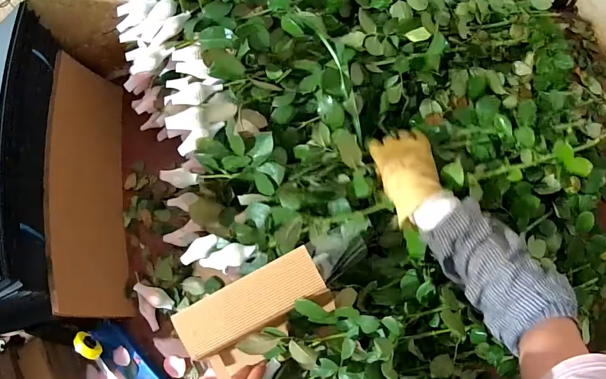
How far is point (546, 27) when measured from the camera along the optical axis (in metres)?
0.671

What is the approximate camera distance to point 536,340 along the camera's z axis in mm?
334

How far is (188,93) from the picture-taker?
1.970 ft

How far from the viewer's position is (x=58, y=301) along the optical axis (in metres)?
0.525

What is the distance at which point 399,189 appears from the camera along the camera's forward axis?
52.7cm

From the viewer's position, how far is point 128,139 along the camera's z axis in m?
0.849

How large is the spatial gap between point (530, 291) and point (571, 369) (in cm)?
15.3

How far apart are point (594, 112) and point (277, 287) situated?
2.727 ft

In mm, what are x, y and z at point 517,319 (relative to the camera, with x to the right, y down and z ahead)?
(247, 146, 388)

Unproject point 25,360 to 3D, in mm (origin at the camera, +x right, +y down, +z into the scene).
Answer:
(-573, 317, 591)

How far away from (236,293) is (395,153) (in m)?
0.299

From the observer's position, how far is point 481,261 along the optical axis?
0.434 m

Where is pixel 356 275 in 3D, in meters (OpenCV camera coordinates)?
(0.080, 0.129, 0.579)

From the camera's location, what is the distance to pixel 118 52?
83.6 centimetres

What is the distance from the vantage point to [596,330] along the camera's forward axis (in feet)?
1.915
